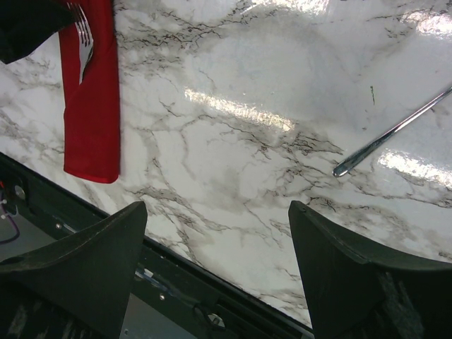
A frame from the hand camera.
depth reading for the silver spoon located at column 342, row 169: 226 millimeters.
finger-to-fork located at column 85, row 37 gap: 253 millimeters.
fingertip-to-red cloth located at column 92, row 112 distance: 238 millimeters.
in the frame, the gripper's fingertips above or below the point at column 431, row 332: Above.
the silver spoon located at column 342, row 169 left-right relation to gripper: Right.
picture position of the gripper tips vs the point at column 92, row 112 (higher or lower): Lower.
